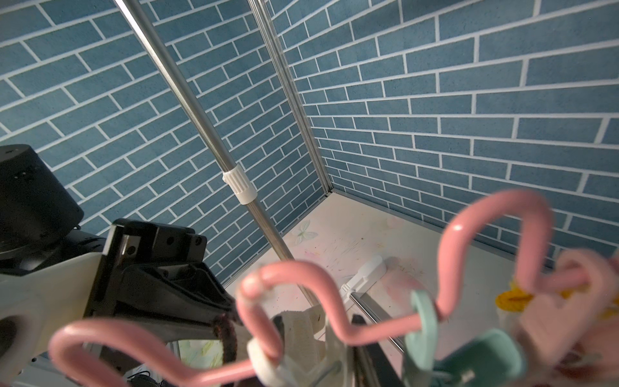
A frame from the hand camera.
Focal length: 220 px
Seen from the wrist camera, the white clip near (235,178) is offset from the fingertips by 10.8 centimeters to the left.
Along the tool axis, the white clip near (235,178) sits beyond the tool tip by 21.5 centimeters.
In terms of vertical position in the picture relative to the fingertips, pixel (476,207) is further up.
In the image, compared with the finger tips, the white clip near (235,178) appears higher.
